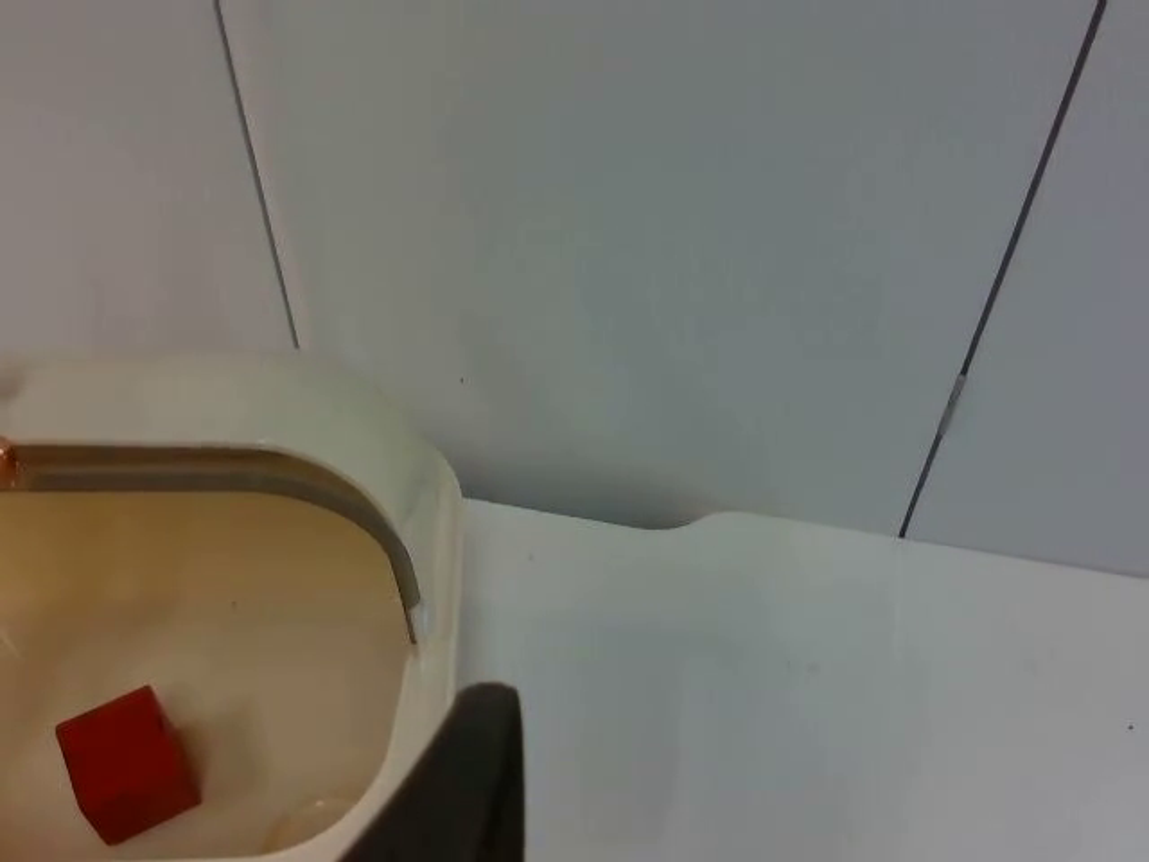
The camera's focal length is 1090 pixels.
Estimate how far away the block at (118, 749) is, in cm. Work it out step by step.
Real size ≈ 6.8 cm
Endpoints: (98, 707), (155, 827)
Size in the image = sqrt((155 - 98)^2 + (827 - 707)^2) = 133 px
Distance = focal length * real size / size in the image = 1090 * 6.8 / 133 = 55.7 cm
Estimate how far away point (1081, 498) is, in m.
0.669
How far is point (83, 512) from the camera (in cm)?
63.0
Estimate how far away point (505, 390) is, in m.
0.697
